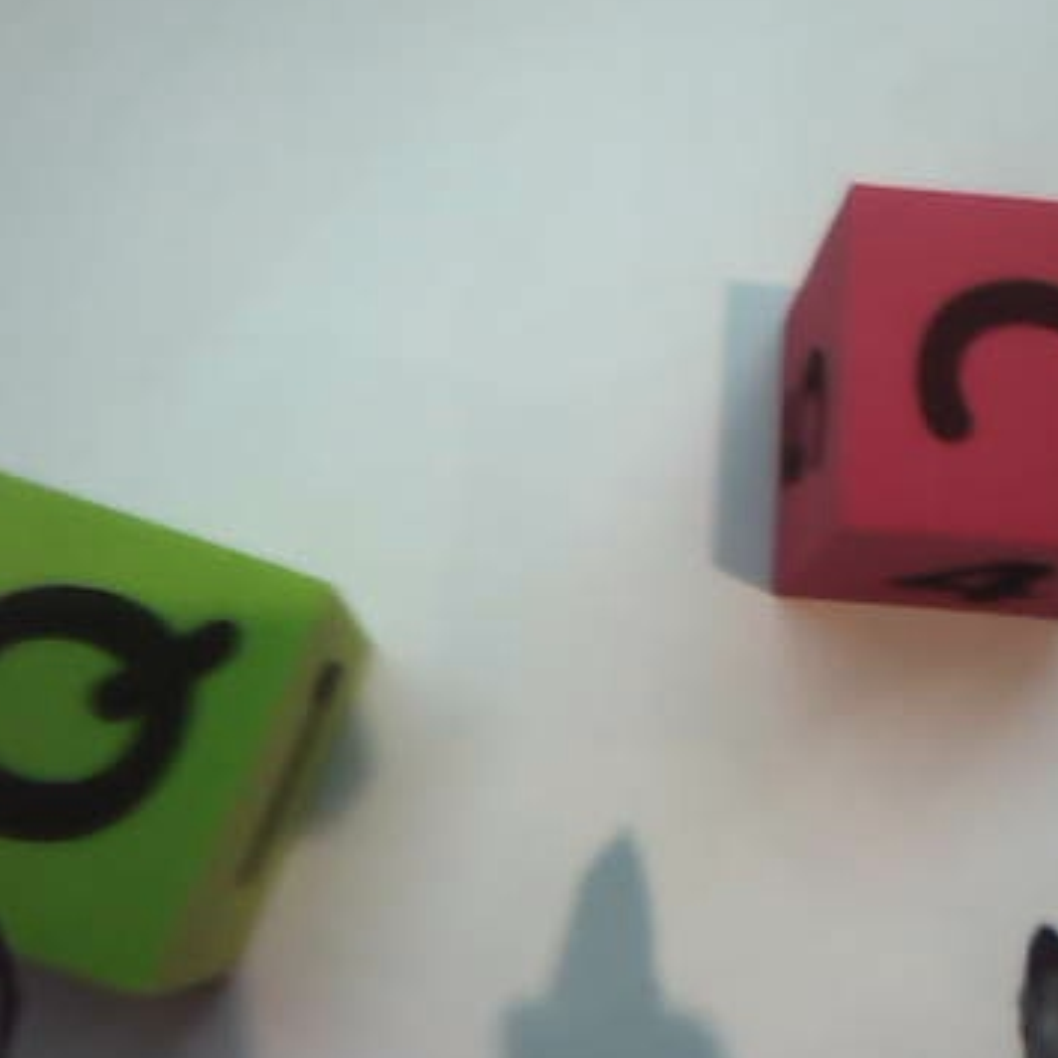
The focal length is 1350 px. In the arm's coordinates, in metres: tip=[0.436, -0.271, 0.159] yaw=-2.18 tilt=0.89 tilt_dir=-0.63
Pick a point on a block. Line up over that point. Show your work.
Block: at (996, 406)
Where the gripper would land: (547, 975)
Error right in the image ≈ 0.058 m
Error up in the image ≈ 0.072 m
Image right, in the arm's axes = (cos(yaw), sin(yaw)) = (cos(-2.18), sin(-2.18)) = (-0.572, -0.820)
Image up, in the arm's axes = (-sin(yaw), cos(yaw)) = (0.820, -0.572)
Move = error right × image right + error up × image up = 0.058 × (-0.572, -0.820) + 0.072 × (0.820, -0.572) = (0.026, -0.089) m
Goal = tip + move = (0.436, -0.271) + (0.026, -0.089) = (0.462, -0.360) m
Length of the move = √(0.026² + (-0.089)²) = 0.093 m
Lined up to begin with (within 0.02 m)? 0.093 ≥ 0.02, so no
